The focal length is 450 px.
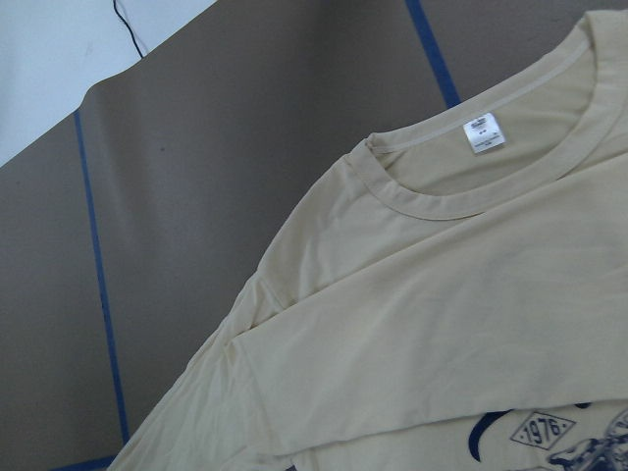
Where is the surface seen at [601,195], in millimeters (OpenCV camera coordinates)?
(176, -23, 277)

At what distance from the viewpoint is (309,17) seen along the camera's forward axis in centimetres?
39.9

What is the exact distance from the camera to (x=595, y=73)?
288 millimetres

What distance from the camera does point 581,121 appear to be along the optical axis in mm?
287

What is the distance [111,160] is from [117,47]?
0.908 feet

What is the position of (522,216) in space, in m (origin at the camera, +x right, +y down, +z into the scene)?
(0.136, -0.012, 0.298)

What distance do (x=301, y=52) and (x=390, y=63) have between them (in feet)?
0.283

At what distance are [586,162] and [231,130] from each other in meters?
0.293

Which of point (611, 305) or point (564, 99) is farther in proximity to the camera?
point (564, 99)

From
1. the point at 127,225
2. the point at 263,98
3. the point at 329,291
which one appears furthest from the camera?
the point at 127,225

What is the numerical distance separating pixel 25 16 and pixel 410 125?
836 mm

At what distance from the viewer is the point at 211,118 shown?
442 mm

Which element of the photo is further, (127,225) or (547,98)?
(127,225)

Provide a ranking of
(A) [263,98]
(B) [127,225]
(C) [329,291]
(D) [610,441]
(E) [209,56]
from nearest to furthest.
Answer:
(D) [610,441], (C) [329,291], (A) [263,98], (E) [209,56], (B) [127,225]

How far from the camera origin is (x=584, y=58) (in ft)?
0.957

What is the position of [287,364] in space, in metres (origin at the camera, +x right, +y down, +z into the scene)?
(-0.023, 0.106, 0.369)

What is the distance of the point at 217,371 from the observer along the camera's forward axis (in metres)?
0.403

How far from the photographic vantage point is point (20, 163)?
23.47 inches

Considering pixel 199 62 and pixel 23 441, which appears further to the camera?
pixel 23 441

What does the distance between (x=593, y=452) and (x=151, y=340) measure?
1.227 ft

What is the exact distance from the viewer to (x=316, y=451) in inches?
13.76

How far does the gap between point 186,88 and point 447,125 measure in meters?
0.272

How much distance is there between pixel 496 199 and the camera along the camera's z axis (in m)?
0.308
